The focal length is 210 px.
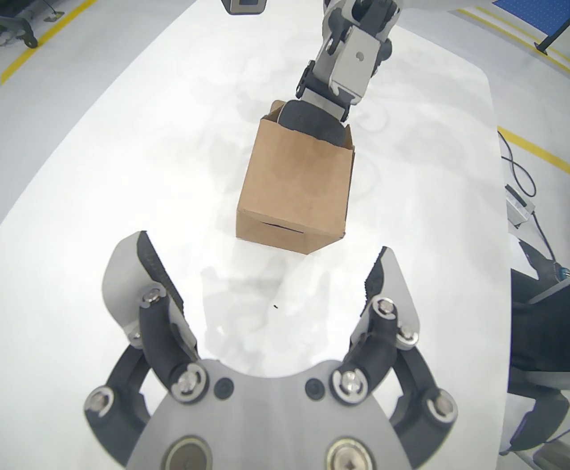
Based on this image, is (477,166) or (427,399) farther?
(477,166)

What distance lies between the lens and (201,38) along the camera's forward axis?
0.318 metres

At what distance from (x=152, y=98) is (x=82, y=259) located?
0.220 meters

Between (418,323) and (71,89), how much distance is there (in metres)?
1.680

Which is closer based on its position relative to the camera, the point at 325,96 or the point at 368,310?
the point at 368,310

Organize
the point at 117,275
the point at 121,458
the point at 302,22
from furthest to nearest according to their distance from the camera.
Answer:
the point at 302,22 → the point at 117,275 → the point at 121,458

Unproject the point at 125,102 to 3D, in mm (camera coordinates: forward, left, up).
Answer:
(263, 190, 177)

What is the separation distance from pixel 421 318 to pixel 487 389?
10.9 cm

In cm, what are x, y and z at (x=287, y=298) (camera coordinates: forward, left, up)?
(21.4, -1.6, -6.0)

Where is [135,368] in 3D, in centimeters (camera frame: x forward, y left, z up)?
(7.4, 5.0, -4.7)

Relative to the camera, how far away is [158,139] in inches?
9.94

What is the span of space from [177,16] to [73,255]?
6.136ft

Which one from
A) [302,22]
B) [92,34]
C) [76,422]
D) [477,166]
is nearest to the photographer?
[76,422]

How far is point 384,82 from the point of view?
33.9 cm

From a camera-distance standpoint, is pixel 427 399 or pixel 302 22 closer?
pixel 427 399

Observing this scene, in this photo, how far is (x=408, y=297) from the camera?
0.295 ft

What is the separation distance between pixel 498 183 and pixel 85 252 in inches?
21.93

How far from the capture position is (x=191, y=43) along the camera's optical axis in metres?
0.312

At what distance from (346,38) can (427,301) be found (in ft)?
0.845

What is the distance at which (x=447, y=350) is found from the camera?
0.714 feet

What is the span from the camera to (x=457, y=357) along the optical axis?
0.710ft

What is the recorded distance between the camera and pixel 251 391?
0.056 meters

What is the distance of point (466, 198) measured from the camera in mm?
289
